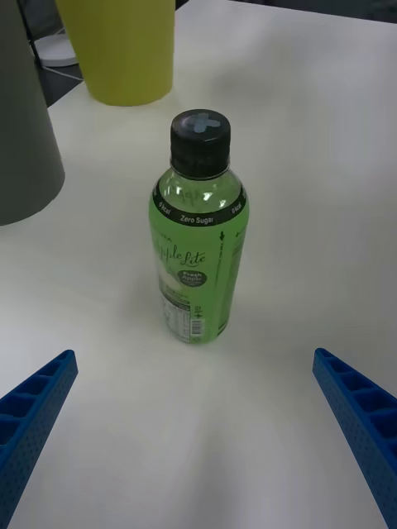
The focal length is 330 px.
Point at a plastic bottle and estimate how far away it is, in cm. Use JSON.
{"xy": [197, 240], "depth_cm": 18.5}
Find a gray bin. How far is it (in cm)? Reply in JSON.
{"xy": [21, 124], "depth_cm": 33.5}
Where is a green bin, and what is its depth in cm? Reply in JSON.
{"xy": [120, 46], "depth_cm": 48.6}
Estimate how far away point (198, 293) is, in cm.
22.9
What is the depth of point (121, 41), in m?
0.481
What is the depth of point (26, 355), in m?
0.303
